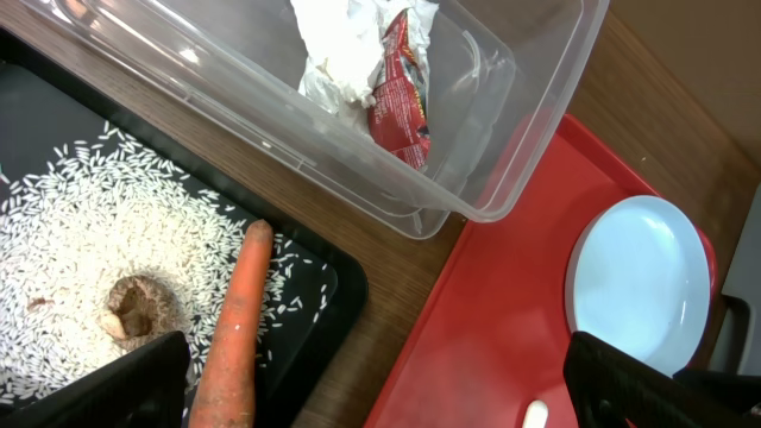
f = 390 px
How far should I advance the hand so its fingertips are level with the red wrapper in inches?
7
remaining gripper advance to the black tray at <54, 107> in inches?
6
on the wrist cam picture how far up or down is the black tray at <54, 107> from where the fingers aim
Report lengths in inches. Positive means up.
+1
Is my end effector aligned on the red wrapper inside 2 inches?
yes
